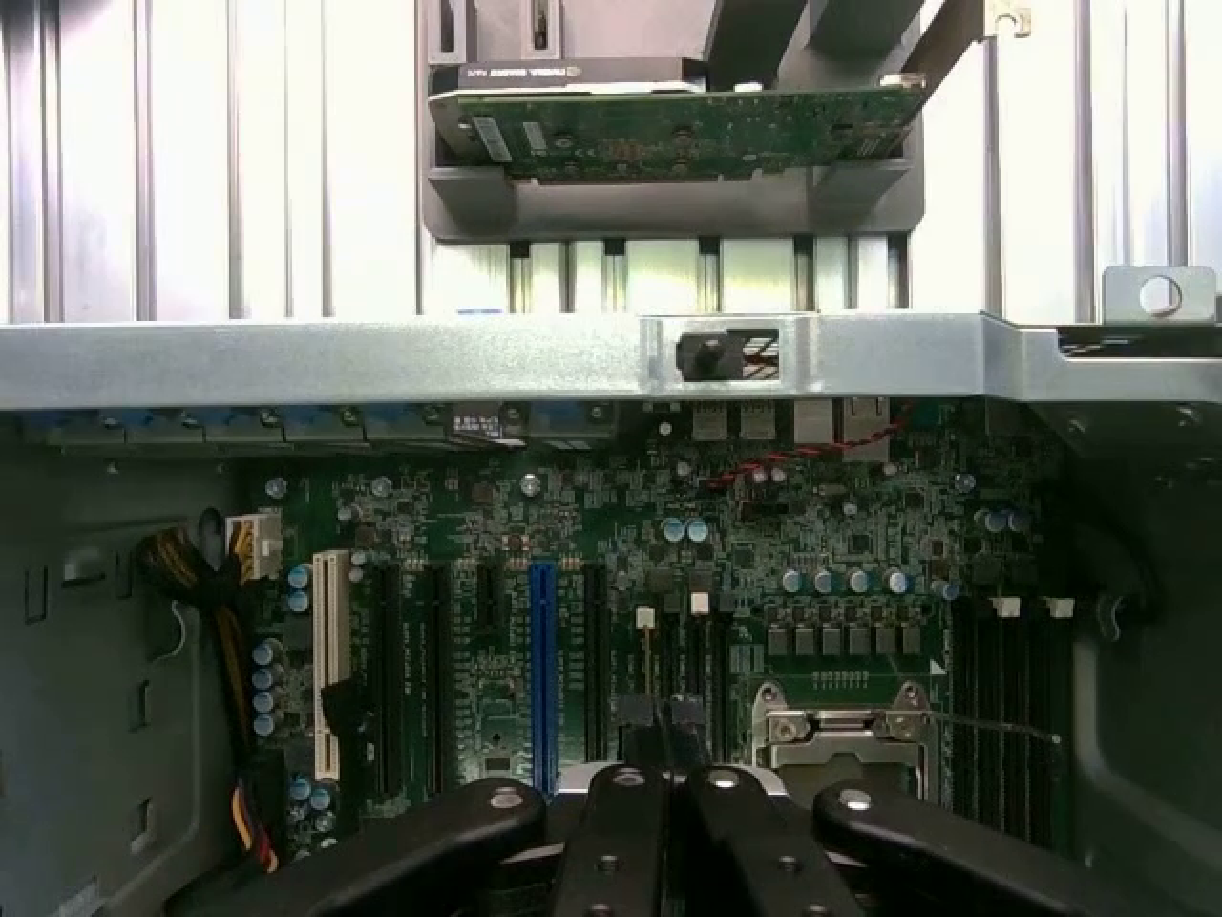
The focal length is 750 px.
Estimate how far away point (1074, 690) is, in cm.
29.6
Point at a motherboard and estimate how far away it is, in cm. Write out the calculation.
Pixel: (485, 597)
Opposite edges: (256, 630), (1069, 622)
Size in pixels = √((1069 - 256)² + (630 - 622)²) = 813 px
Physical size ≈ 32.1 cm
Distance = focal length · physical size / size in pixels = 750 · 32.1 / 813 = 29.6 cm
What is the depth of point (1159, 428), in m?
0.196
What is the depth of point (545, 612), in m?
0.289
